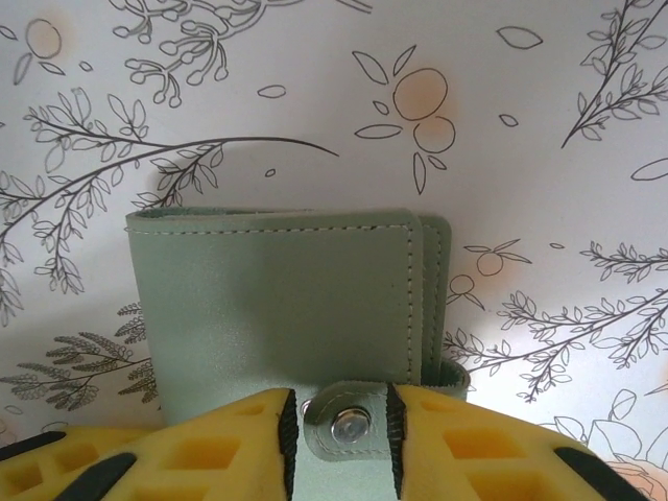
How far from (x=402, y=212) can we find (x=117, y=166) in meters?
0.08

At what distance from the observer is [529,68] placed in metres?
0.09

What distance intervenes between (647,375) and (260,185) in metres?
0.12

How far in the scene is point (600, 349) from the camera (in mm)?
111

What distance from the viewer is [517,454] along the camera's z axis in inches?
2.44

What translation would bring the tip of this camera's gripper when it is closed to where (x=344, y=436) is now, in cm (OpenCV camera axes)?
(0.1, 0.9, 0.4)

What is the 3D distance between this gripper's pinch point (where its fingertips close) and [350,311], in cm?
2.1

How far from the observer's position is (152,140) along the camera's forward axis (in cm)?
10.6

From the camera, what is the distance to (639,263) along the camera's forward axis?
10.3 cm

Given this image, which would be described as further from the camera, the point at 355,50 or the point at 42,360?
the point at 42,360

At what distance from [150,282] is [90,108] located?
0.05 m

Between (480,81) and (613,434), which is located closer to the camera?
(480,81)

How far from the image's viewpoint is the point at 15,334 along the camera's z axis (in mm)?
129

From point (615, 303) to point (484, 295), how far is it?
0.03 metres

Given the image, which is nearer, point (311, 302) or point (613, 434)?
point (311, 302)

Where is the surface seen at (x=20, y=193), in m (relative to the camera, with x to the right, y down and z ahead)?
(-0.090, -0.016, 0.114)

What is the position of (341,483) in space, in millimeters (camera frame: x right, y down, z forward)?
(1, 68, 117)

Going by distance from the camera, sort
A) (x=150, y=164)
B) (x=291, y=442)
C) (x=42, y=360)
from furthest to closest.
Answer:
(x=42, y=360) > (x=150, y=164) > (x=291, y=442)

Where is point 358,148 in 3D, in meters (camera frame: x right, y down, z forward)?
(0.005, -0.025, 0.101)

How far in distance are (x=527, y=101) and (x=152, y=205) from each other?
0.10 metres

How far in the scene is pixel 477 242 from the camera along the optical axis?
0.346 ft

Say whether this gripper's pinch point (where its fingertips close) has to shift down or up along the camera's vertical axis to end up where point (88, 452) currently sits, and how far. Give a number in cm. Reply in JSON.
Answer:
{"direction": "down", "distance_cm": 2.6}

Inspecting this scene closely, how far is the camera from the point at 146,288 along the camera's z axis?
102 mm

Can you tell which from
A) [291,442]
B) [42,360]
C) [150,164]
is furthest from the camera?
[42,360]

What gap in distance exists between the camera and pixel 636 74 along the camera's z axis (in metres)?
0.09

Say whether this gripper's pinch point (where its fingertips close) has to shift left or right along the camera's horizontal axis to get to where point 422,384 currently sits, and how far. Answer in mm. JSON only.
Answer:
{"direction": "right", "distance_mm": 21}

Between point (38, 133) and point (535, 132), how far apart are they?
0.419 feet
